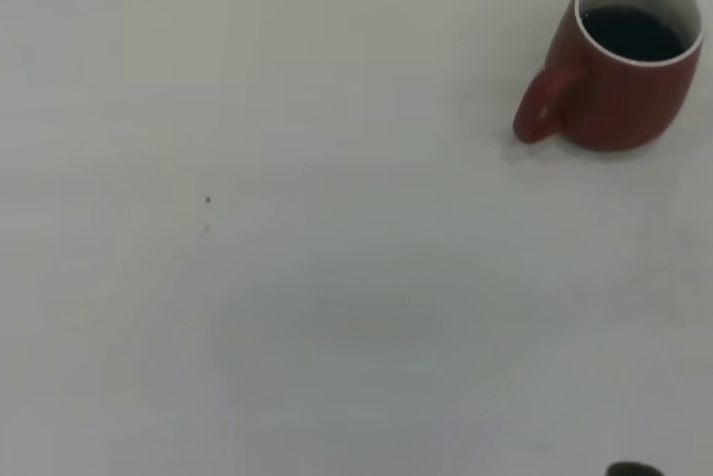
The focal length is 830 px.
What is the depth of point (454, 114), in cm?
56.6
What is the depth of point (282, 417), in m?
0.481
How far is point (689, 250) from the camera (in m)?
0.537
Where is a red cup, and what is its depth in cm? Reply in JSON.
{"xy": [603, 99], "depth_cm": 51.2}
